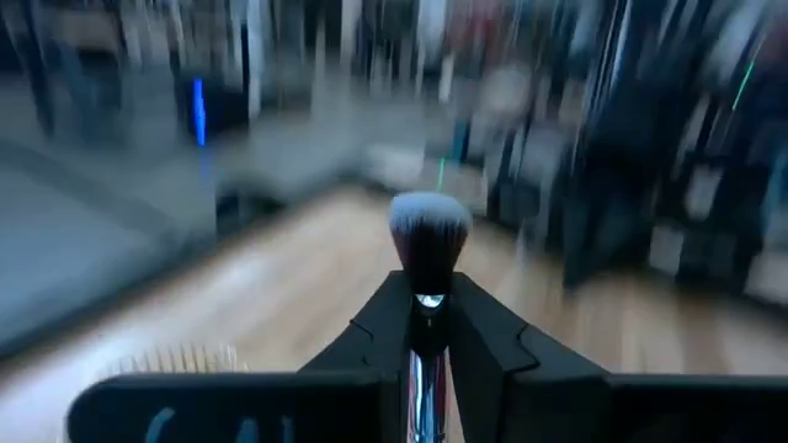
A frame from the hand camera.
the fluffy-tipped brush located at (431, 219) est. width (inches) = 0.6
max dimension of the fluffy-tipped brush located at (431, 219) (inches) = 0.9
depth reading for the fluffy-tipped brush located at (431, 219) (inches) = 3.4
